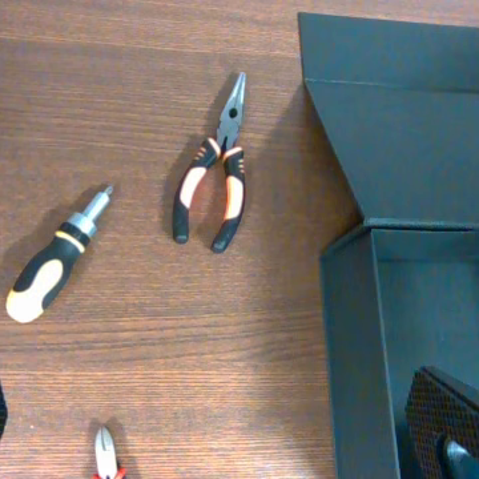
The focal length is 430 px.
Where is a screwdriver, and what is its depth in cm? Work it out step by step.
Pixel: (43, 278)
Edge pixels: (13, 317), (112, 188)
Size in the image = √((112 − 13)² + (317 − 188)²) = 163 px
Actual size ≈ 11.9 cm
Distance from the camera = focal length × actual size / size in the image = 430 × 11.9 / 163 = 31.4 cm
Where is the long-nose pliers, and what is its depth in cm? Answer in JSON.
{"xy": [217, 148], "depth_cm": 35.2}
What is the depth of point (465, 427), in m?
0.076
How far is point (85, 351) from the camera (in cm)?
31.2
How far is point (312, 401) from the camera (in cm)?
32.2
